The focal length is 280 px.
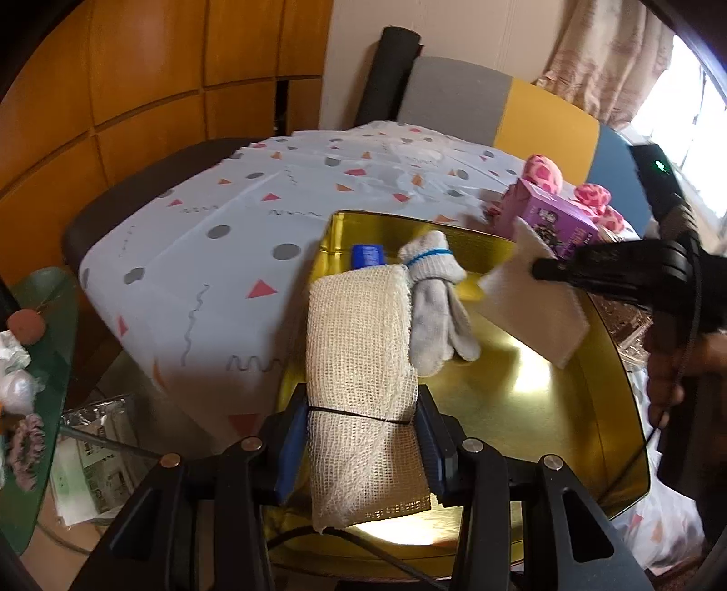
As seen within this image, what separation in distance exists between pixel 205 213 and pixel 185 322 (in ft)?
0.666

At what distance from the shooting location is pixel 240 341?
0.683 feet

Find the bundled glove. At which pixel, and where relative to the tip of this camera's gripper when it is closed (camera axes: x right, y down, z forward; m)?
(433,296), offset (0.058, -0.051, 0.084)

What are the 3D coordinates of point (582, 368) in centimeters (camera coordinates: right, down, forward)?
(23.6, 5.5, 22.2)

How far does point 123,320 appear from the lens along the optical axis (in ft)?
0.692

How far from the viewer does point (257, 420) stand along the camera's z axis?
172 mm

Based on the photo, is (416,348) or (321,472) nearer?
(321,472)

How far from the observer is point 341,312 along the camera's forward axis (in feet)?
0.396

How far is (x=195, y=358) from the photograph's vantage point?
0.193m

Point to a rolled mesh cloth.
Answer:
(358, 363)

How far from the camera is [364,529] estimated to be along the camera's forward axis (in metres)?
0.130

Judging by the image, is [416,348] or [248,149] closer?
[416,348]

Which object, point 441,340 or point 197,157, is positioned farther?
point 197,157

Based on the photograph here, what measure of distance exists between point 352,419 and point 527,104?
3.716 ft

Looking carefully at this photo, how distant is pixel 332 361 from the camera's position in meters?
0.111

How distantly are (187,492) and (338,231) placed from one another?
247 mm

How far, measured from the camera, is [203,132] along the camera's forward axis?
2.151 feet

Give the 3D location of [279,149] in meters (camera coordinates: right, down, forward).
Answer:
(-0.174, -0.356, 0.500)

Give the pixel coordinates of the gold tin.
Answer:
(604,431)
